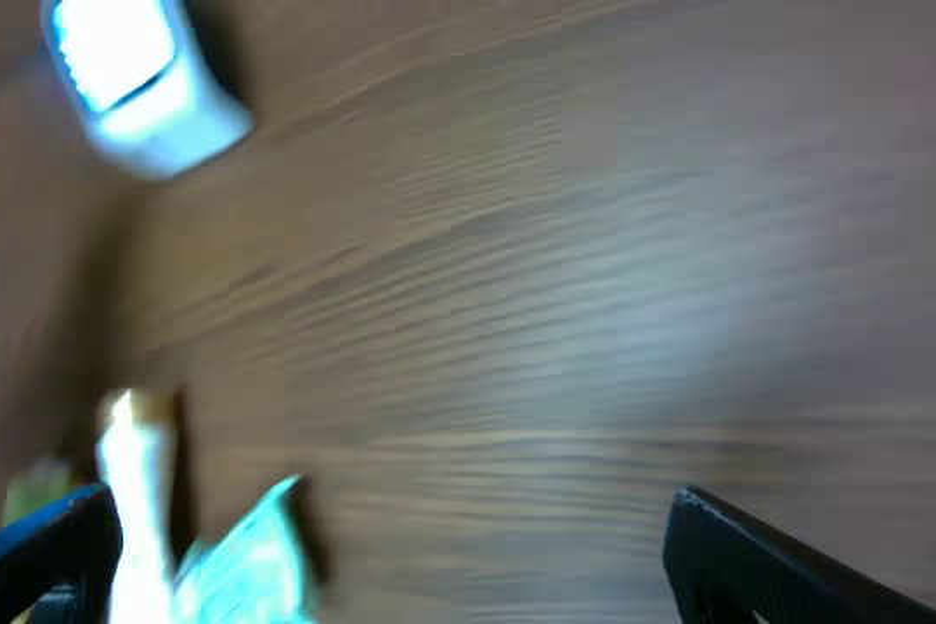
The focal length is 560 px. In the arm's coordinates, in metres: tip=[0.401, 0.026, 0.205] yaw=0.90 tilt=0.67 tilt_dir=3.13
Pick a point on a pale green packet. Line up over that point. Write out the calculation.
Pale green packet: pixel (243, 579)
Going straight down, the gripper lands at: (573, 409)
Error right in the image: about -0.188 m
Error up in the image: about -0.107 m
Image right, in the arm's axes = (cos(yaw), sin(yaw)) = (cos(0.90), sin(0.90)) = (0.622, 0.783)
Image up, in the arm's axes = (-sin(yaw), cos(yaw)) = (-0.783, 0.622)
Move = error right * image right + error up * image up = -0.188 * (0.622, 0.783) + (-0.107) * (-0.783, 0.622) = (-0.033, -0.214) m
Target = tip + move = (0.401, 0.026) + (-0.033, -0.214) = (0.368, -0.188) m
Distance to move = sqrt((-0.033)^2 + (-0.214)^2) = 0.217 m
Lined up before moving (within 0.02 m)? 0.217 >= 0.02, so no
